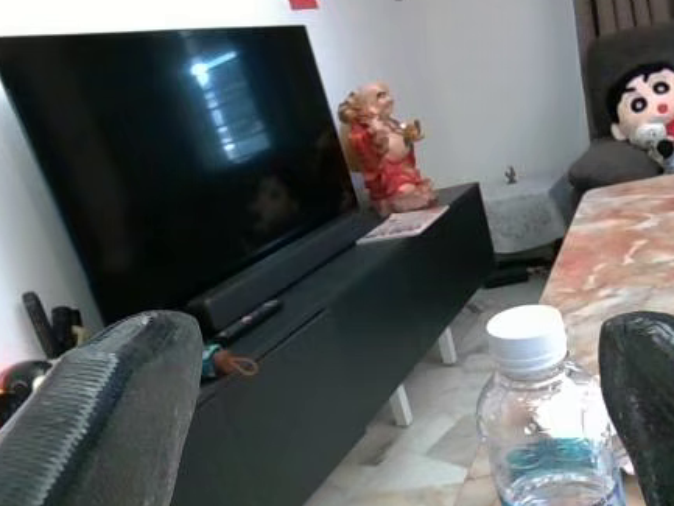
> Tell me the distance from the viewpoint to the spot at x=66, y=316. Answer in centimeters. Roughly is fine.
The depth is 122cm.
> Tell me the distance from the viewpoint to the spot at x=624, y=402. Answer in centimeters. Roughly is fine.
The depth is 9cm.
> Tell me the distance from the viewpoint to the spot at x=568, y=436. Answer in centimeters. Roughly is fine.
The depth is 23cm.
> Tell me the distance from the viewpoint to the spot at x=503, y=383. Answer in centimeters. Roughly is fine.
The depth is 25cm.
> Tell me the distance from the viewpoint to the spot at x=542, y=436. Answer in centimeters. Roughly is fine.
The depth is 24cm.
